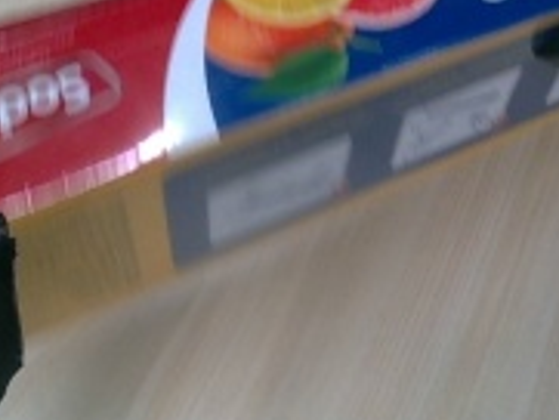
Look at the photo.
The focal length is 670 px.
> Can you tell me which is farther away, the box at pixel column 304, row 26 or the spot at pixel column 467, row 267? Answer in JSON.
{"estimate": "spot at pixel column 467, row 267"}
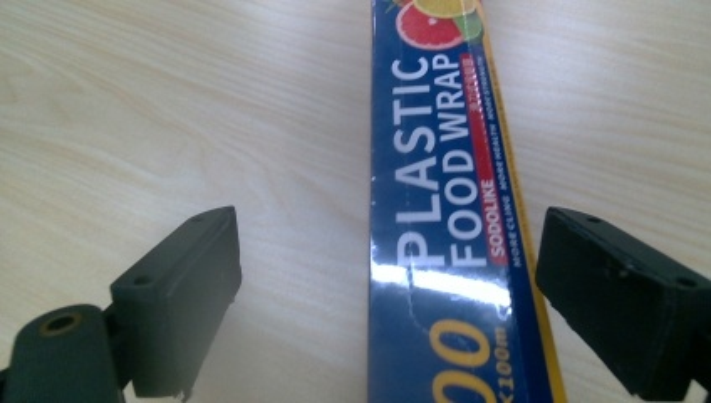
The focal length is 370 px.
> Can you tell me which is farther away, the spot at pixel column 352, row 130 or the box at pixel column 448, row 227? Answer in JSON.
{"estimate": "spot at pixel column 352, row 130"}
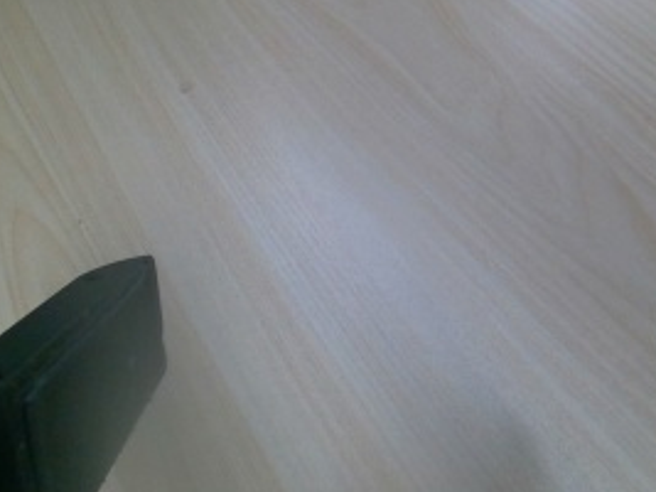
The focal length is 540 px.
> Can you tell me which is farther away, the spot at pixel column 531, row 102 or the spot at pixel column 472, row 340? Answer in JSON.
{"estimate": "spot at pixel column 531, row 102"}
